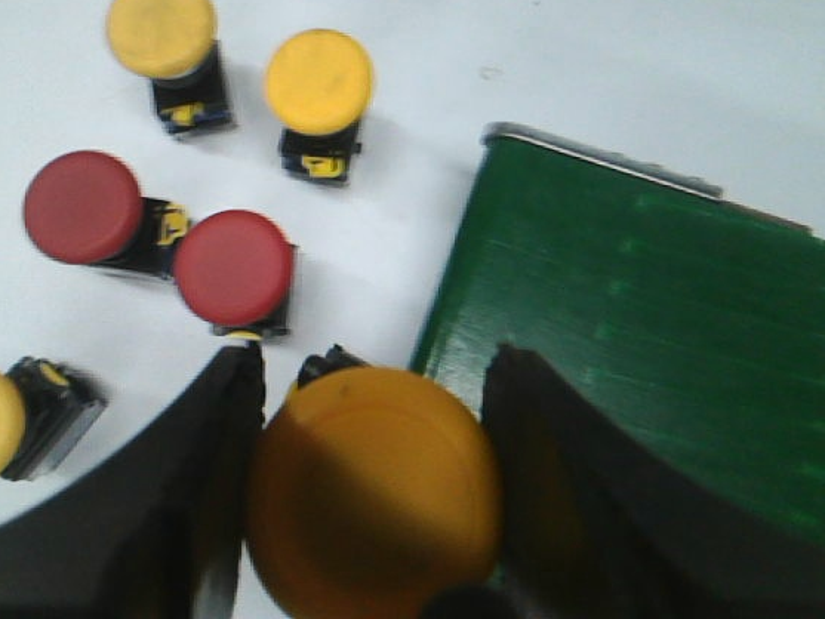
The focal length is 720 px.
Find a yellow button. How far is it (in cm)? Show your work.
Position in the image: (320, 74)
Endpoints: (265, 82), (372, 82)
Size in the image = 372 - 265 = 107 px
Physical size ≈ 3.6 cm
Distance = focal length × physical size / size in the image = 720 × 3.6 / 107 = 24.2 cm
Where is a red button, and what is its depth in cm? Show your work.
Position in the image: (83, 208)
Endpoints: (24, 207), (142, 207)
Size in the image = 142 - 24 = 118 px
Physical size ≈ 3.8 cm
Distance = focal length × physical size / size in the image = 720 × 3.8 / 118 = 23.2 cm
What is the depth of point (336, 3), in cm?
33.3
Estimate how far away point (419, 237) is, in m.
0.312
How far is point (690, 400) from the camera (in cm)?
23.3
